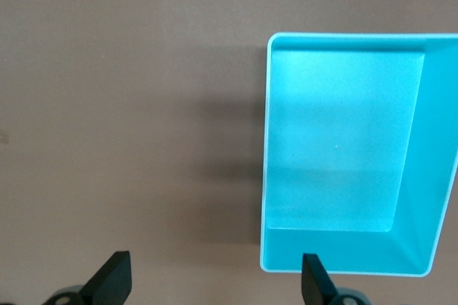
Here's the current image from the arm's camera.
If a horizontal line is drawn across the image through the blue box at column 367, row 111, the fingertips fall below it.
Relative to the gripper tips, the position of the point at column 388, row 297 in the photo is lower.
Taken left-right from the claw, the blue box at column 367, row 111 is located 8.3 in right.
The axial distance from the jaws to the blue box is 11.5 in.
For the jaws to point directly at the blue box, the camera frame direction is up.
